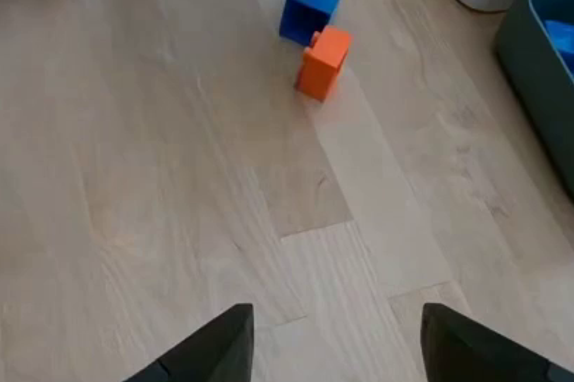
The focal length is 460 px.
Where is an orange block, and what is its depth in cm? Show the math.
Location: (330, 41)
Edges: (308, 95), (335, 29)
Apparent span = sqrt((335 - 308)^2 + (95 - 29)^2) = 71 px
Physical span ≈ 4.3 cm
Depth = focal length * physical span / apparent span = 460 * 4.3 / 71 = 27.9 cm
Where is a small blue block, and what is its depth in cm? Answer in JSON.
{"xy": [571, 37], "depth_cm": 33.3}
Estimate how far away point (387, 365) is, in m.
0.236
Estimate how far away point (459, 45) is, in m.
0.360
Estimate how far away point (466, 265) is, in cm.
27.3
